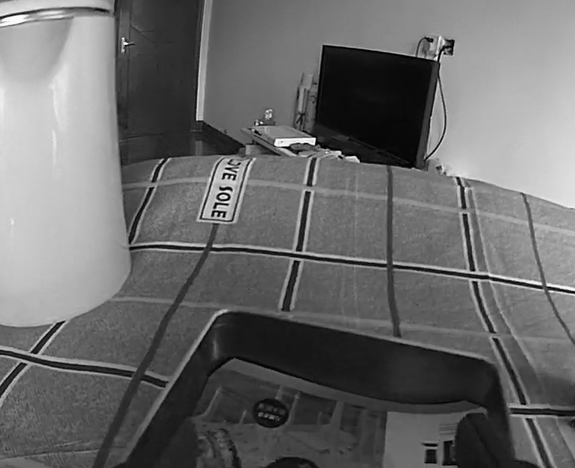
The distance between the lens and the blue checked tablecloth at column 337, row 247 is 14.9 inches.
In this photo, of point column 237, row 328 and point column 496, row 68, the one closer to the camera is point column 237, row 328.
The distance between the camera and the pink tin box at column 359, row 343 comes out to 8.4 inches.
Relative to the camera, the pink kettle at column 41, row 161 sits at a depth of 9.4 inches.
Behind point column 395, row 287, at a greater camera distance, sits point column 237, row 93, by 127.0 inches.
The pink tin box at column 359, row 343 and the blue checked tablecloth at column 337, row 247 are 6.7 inches apart.
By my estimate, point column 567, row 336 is 11.6 inches from the camera.
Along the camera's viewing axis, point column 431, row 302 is 12.8 inches out.
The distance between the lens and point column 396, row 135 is 67.2 inches.
